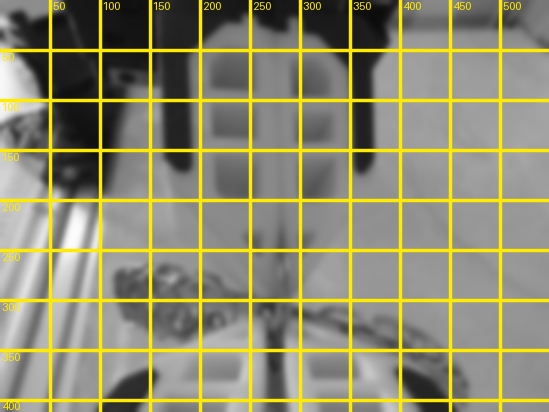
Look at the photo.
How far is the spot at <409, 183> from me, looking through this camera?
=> around 0.403 metres
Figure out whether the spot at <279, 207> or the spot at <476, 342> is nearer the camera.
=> the spot at <279, 207>
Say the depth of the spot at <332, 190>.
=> around 0.085 metres
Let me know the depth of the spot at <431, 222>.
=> around 0.371 metres
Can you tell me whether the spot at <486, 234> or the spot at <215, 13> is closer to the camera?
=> the spot at <215, 13>
